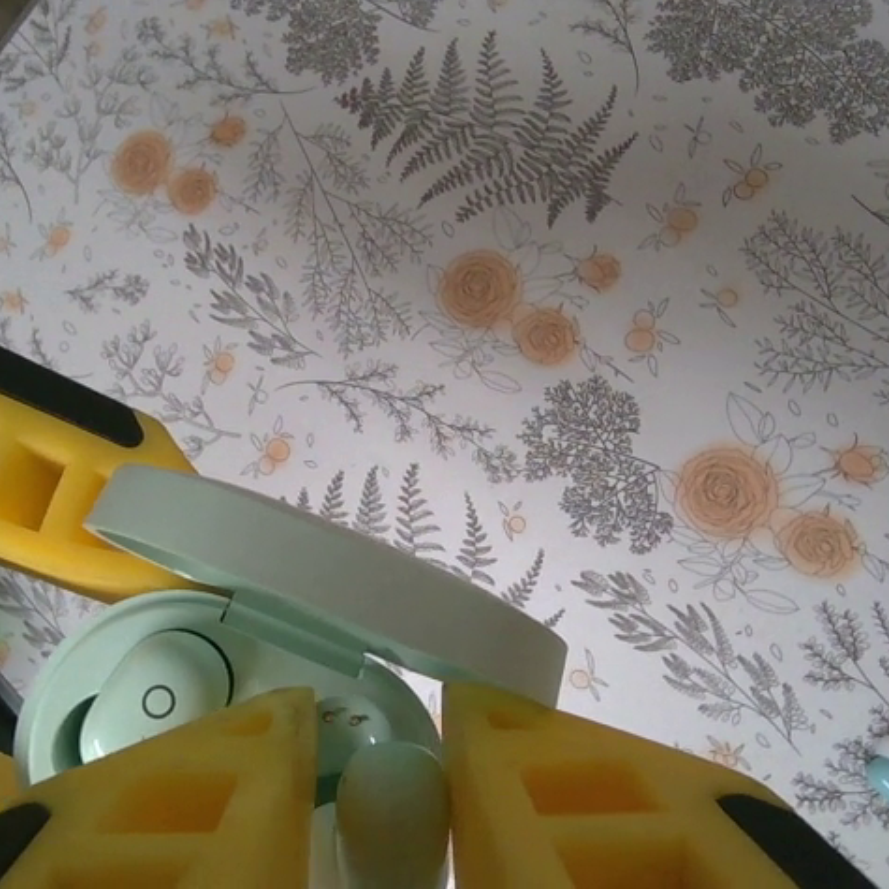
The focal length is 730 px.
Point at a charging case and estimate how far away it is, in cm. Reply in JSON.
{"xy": [311, 603], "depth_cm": 7.8}
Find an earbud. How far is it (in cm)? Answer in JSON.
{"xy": [173, 678], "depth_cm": 9.2}
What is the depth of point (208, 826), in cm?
7.0
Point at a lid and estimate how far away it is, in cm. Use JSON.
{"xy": [294, 569], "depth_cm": 7.8}
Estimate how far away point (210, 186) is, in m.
0.412
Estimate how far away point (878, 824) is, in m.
0.287
